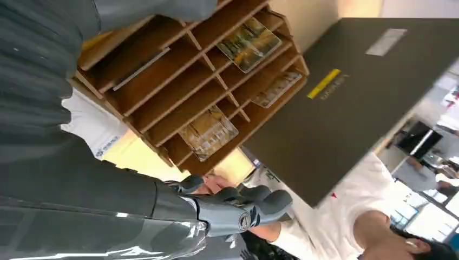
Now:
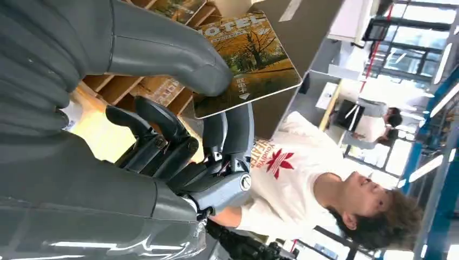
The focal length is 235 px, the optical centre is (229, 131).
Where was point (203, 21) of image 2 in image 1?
[273, 58]
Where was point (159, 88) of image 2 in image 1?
[207, 131]
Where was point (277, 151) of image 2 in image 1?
hidden
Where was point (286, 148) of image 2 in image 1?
hidden
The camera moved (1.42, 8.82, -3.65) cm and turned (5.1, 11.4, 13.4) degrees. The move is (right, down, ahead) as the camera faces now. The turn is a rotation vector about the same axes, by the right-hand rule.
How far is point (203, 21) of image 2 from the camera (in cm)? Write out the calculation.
Match in image 1: (273, 58)
Lens distortion: small
Corrected for the turn = (273, 58) rotated by (-5.1, -11.4, -13.4) degrees = (211, 78)
Disparity in y = 78 − 21 = 57 px
Pixels from centre = 78 − 131 = -53 px
Depth = (focal length × move down − pixels from centre × move ahead) ÷ disparity = (235 × 8.82 − (-53) × (-3.65)) ÷ 57 = (2072.7 − 193.45) ÷ 57 = 1879.25 ÷ 57 = 33.0 cm
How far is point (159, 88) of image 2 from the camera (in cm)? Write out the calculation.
Match in image 1: (207, 131)
Lens distortion: small
Corrected for the turn = (207, 131) rotated by (-5.1, -11.4, -13.4) degrees = (162, 163)
Disparity in y = 163 − 88 = 75 px
Pixels from centre = 163 − 131 = 32 px
Depth = (focal length × move down − pixels from centre × move ahead) ÷ disparity = (235 × 8.82 − 32 × (-3.65)) ÷ 75 = (2072.7 − (-116.8)) ÷ 75 = 2189.5 ÷ 75 = 29.2 cm
